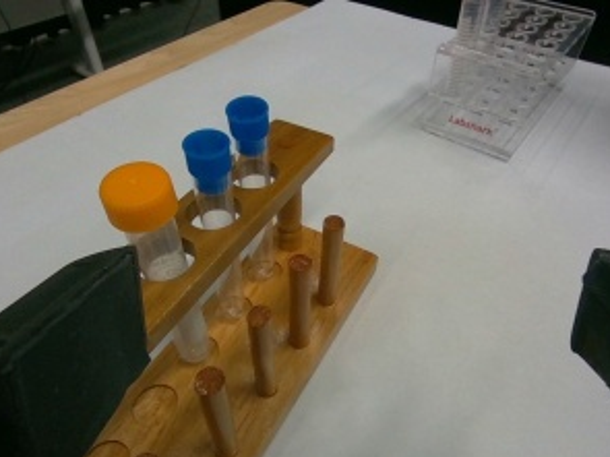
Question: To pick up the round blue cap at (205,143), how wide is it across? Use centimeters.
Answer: 1.5cm

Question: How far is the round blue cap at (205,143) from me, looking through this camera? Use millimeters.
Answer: 155mm

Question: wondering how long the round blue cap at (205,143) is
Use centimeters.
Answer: 2.2cm

